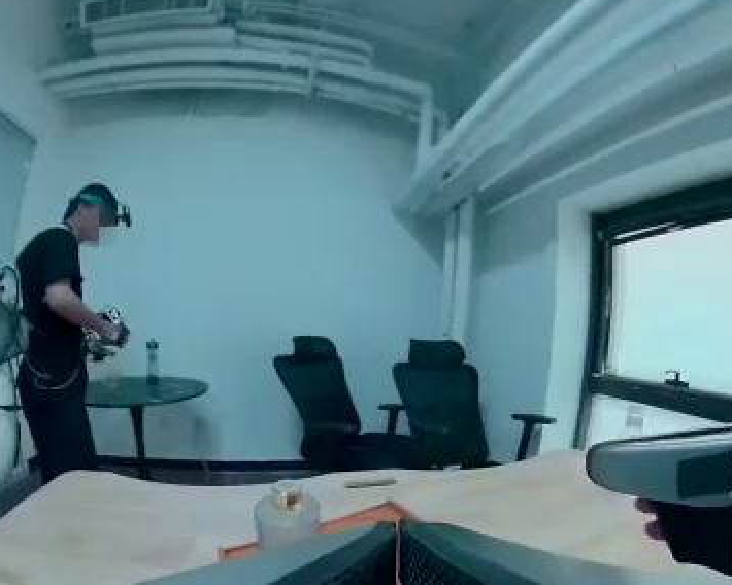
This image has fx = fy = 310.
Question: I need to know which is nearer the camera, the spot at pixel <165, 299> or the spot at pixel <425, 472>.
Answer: The spot at pixel <425, 472>

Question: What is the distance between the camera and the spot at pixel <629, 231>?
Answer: 4.1 ft

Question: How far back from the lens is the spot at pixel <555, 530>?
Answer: 1.2 ft

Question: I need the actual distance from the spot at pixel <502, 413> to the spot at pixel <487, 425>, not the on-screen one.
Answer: 0.5 ft

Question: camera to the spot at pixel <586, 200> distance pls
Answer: 4.4 ft

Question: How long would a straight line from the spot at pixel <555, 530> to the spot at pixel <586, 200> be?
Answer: 5.0 ft

